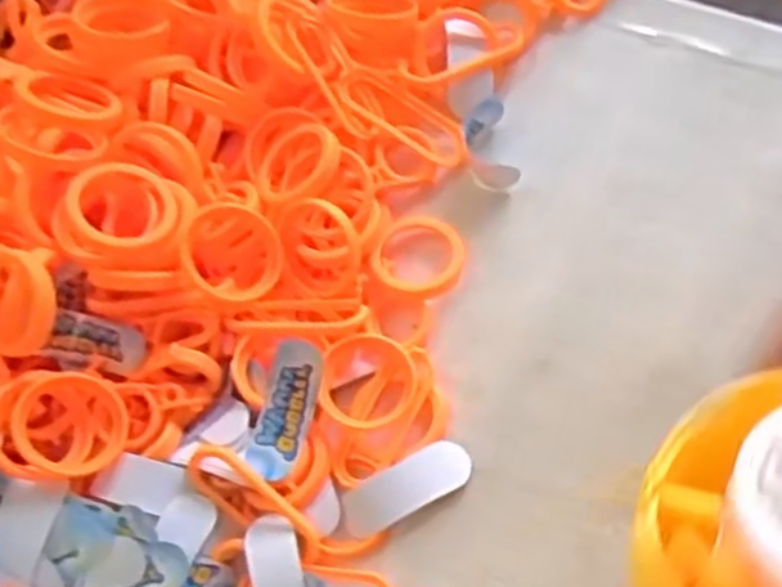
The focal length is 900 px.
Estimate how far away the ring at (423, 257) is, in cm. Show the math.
Edges: (371, 258), (464, 258)
True size ≈ 3.4 cm
Size in pixels = 464 − 371 = 93 px
Depth = focal length × true size ÷ size in pixels = 900 × 3.4 ÷ 93 = 32.9 cm
